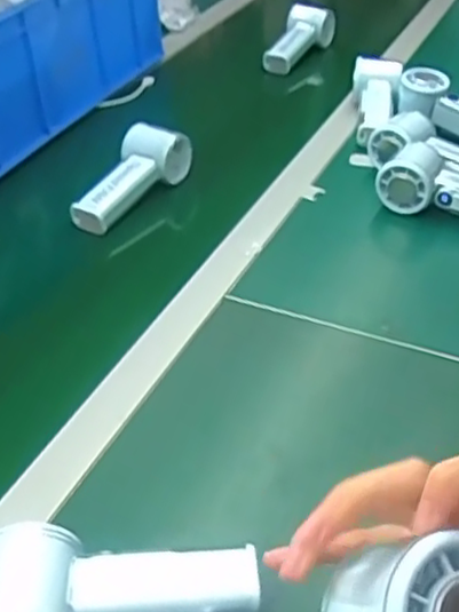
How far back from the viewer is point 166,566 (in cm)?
43.3

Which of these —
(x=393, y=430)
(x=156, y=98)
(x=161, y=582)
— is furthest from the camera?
(x=156, y=98)

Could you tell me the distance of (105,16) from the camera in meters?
1.019

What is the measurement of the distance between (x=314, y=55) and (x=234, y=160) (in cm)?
24.0

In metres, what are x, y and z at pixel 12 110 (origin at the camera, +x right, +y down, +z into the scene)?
(-0.248, -0.224, 0.872)

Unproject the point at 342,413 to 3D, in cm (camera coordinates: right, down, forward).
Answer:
(8.3, 7.8, 55.5)

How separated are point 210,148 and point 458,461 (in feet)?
3.727

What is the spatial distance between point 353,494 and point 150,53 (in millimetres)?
992

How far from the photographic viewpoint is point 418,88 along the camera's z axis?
0.888m

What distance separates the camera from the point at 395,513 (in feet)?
0.867

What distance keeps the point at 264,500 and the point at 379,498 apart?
0.254m

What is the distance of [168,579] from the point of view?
1.401 feet

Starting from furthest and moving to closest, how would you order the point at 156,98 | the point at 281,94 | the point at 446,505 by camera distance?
the point at 281,94 > the point at 156,98 > the point at 446,505

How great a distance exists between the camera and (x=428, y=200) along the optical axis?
0.745 meters

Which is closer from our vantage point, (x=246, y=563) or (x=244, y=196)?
(x=246, y=563)

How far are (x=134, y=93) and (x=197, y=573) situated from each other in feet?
2.658

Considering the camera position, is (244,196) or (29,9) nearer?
(29,9)

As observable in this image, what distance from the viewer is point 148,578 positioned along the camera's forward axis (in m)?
0.427

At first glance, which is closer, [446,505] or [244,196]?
[446,505]

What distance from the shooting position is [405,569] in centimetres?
24.4

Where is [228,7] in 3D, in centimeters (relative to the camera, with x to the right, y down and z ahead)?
(-0.2, -56.5, 141.0)

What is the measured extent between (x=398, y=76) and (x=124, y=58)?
406 millimetres

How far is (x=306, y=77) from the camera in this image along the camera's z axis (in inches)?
48.85
